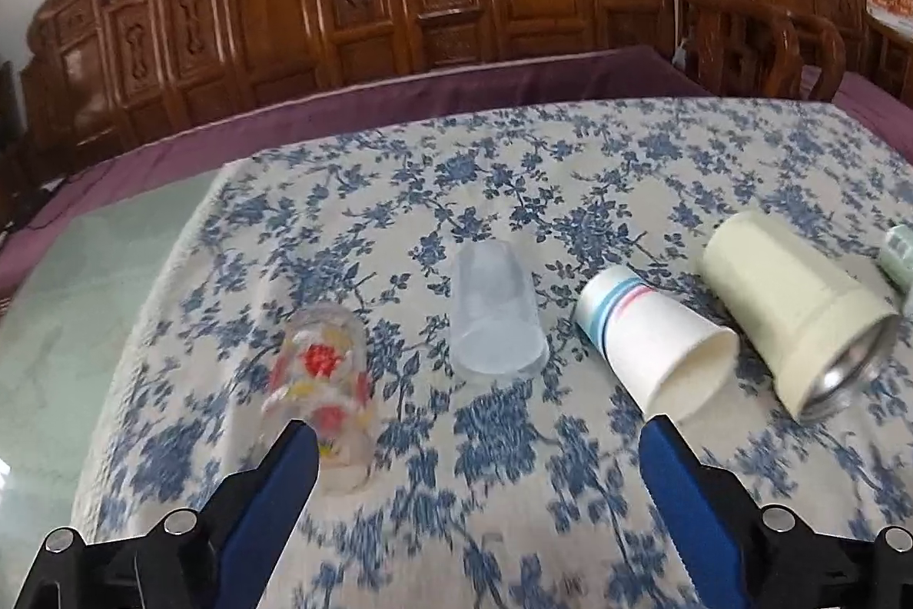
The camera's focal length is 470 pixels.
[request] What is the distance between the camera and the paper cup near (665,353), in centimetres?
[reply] ~22.4 centimetres
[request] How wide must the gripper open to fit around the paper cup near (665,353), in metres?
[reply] ~0.055 metres
